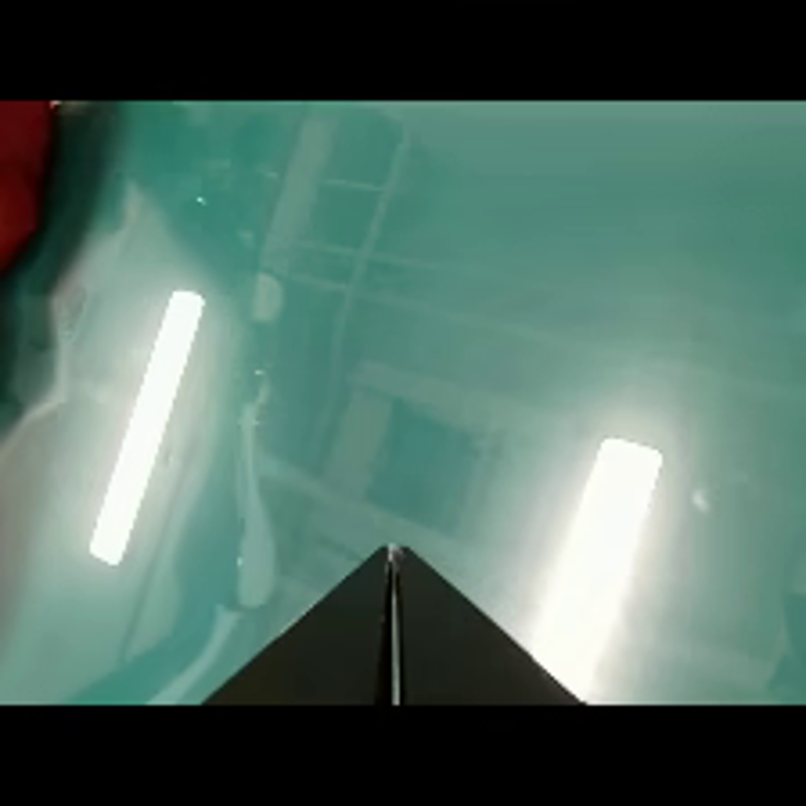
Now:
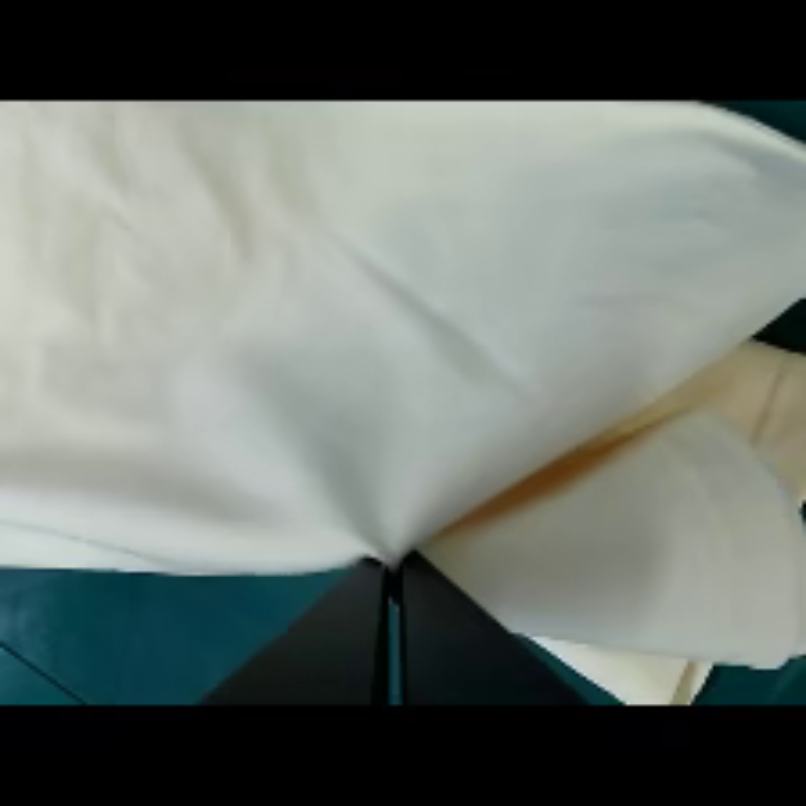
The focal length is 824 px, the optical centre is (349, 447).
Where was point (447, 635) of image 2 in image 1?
on the gripper
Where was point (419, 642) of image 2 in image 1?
on the gripper
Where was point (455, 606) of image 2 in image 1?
on the gripper
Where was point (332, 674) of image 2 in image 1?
on the gripper
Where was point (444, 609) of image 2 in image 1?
on the gripper
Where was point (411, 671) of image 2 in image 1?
on the gripper
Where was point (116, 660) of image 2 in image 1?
out of view
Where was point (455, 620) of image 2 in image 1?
on the gripper
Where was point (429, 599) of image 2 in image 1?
on the gripper
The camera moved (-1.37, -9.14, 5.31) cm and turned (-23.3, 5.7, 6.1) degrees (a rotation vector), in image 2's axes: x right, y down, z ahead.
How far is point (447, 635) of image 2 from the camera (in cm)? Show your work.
In image 1: it moves with the camera, so can't triangulate
Estimated depth ≈ 12.6 cm
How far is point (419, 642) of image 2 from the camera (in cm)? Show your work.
In image 1: it moves with the camera, so can't triangulate
Estimated depth ≈ 12.7 cm
